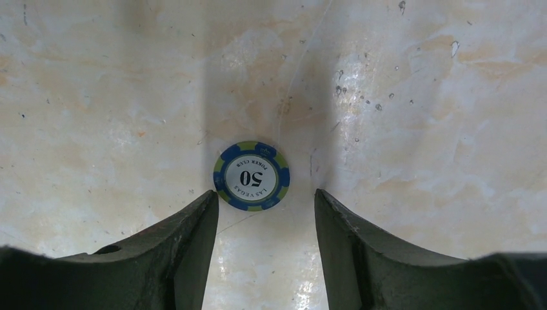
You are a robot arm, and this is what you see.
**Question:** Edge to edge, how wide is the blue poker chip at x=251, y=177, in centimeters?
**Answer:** 4.0 cm

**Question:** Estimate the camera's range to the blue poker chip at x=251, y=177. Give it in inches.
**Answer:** 5.8 in

